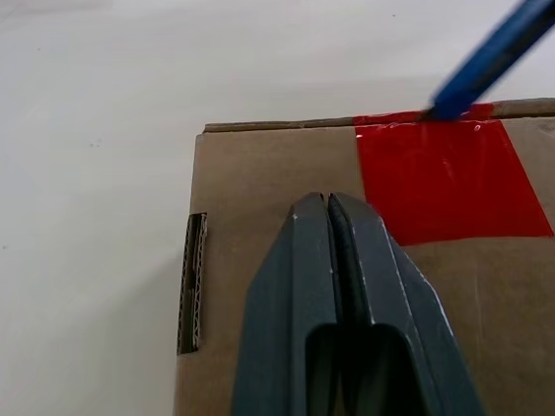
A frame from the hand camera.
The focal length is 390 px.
**Check whether the width of the red tape is under 10 cm. Reply YES or NO.**
YES

**In this picture, how far from the camera is the box?**
In camera coordinates, the box has a depth of 10.5 cm.

